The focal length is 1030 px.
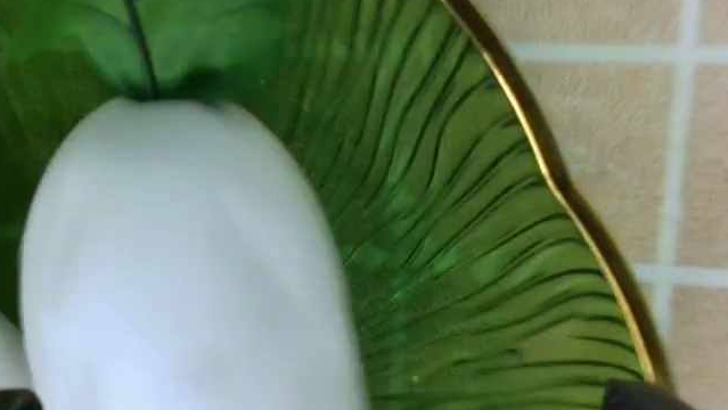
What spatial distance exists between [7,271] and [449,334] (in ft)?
0.314

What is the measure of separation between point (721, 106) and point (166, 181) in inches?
4.00

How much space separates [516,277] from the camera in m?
0.196

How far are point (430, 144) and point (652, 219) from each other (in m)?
0.045

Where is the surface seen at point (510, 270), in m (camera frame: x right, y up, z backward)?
(0.027, -0.012, -0.197)

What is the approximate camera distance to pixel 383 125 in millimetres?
194

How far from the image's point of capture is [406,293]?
207mm

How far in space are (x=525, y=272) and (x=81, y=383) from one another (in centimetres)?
8.4

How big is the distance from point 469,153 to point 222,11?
52 mm

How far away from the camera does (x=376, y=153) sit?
19.6 cm

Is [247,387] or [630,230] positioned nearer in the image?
[247,387]

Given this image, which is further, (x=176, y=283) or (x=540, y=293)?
(x=540, y=293)

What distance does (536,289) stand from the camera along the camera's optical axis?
19.5 centimetres

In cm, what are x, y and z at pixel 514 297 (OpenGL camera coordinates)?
(2.8, -1.7, -19.7)

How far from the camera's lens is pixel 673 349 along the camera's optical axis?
207mm

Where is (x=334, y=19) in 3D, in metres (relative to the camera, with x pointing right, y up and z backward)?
(-0.005, 0.034, -0.188)

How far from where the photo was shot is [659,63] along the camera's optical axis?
193 millimetres

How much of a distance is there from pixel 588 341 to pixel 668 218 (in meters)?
0.029

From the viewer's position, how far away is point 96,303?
158mm

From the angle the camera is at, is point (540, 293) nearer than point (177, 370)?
No

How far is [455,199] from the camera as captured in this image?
7.72 inches
